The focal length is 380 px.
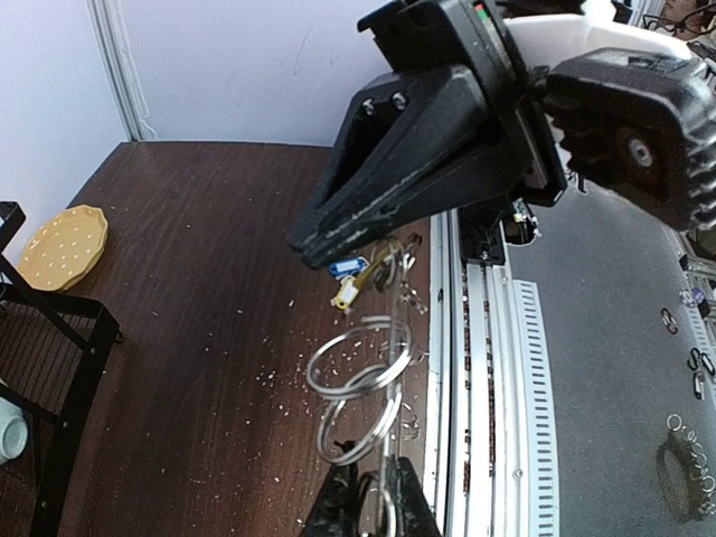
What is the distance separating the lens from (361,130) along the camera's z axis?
0.14 metres

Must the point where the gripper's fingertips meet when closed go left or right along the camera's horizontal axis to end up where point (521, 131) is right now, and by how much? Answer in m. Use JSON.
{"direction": "right", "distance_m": 0.052}

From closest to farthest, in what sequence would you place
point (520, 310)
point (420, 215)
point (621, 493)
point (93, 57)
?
point (420, 215) → point (621, 493) → point (520, 310) → point (93, 57)

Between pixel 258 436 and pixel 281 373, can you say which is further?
pixel 281 373

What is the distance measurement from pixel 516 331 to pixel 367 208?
422mm

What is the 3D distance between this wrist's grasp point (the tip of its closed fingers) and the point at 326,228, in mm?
73

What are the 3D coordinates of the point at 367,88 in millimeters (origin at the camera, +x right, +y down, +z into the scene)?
(-1, -79, 142)

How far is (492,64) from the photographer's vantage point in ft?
0.34

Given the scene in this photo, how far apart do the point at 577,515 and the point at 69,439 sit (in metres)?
0.58

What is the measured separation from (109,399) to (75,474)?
0.351 ft

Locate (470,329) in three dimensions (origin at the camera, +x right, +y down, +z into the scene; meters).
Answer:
(0.132, 0.064, 0.476)

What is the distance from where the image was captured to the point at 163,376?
1.325ft

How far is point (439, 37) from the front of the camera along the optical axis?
3.92 inches

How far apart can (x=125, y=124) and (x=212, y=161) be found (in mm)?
303

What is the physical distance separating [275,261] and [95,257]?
0.991ft

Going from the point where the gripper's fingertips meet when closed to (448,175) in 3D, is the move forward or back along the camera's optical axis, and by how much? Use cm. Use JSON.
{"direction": "forward", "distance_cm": 2.1}

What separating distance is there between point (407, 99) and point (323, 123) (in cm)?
66.2

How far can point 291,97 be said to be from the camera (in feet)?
2.22

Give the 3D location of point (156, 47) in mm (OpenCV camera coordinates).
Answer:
(-438, -478, 587)

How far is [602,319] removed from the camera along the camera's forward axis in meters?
0.49

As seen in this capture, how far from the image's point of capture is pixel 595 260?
569 millimetres

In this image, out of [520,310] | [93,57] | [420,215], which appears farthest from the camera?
[93,57]

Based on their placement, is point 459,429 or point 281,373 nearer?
point 459,429

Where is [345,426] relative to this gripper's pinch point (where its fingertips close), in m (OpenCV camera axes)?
(-0.027, 0.106, 0.292)

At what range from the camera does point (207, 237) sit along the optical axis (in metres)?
0.54

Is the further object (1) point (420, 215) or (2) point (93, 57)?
(2) point (93, 57)

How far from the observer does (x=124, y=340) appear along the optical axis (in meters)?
0.42
